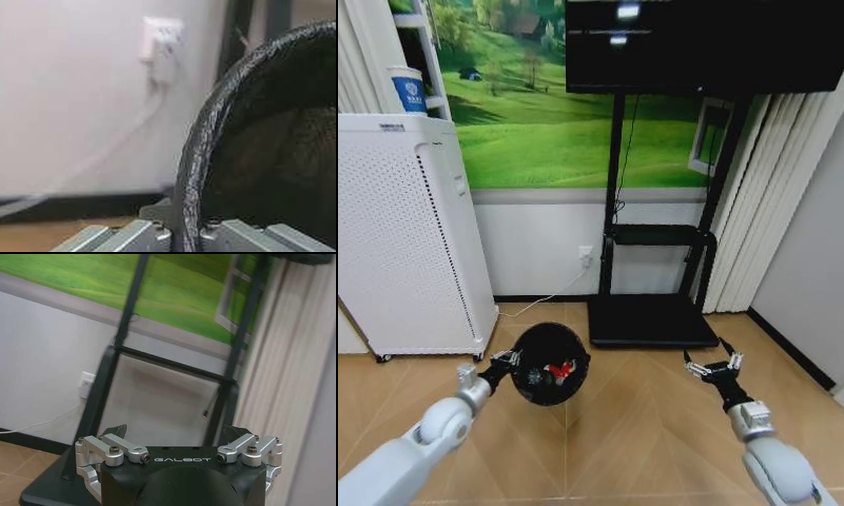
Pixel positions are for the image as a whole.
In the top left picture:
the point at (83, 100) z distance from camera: 100.4 cm.
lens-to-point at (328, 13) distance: 112.8 cm.
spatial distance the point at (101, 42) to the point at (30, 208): 36.6 cm.
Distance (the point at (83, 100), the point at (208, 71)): 27.5 cm.
